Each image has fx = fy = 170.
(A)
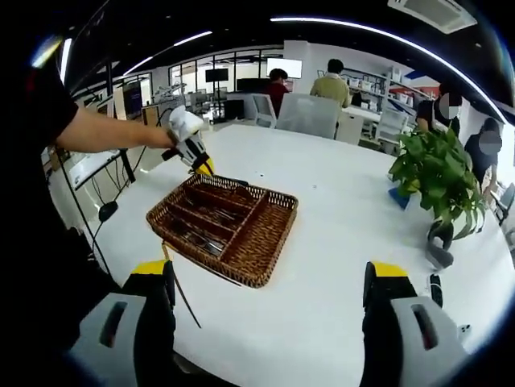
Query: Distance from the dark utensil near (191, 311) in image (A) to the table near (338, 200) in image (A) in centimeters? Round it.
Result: 52
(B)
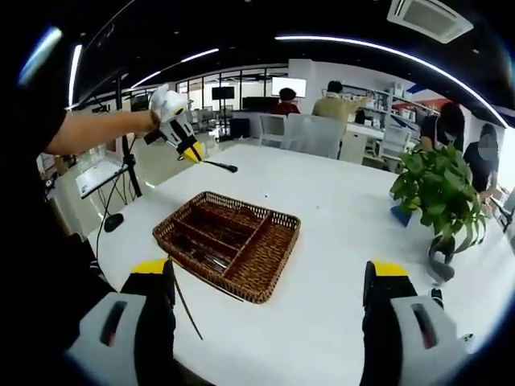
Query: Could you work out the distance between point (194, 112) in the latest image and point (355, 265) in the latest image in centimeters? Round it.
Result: 606
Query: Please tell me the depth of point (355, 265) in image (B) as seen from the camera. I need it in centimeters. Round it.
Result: 37
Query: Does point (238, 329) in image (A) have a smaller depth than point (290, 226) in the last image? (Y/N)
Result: Y
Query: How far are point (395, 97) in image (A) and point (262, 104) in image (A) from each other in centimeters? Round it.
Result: 372
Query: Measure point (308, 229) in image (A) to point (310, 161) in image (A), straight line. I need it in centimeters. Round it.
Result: 40
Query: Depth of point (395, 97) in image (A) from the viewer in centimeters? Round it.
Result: 295
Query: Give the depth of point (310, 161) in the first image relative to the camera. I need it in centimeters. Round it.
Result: 75
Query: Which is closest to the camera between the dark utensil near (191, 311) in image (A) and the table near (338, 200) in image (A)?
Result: dark utensil
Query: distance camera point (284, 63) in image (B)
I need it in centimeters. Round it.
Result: 441
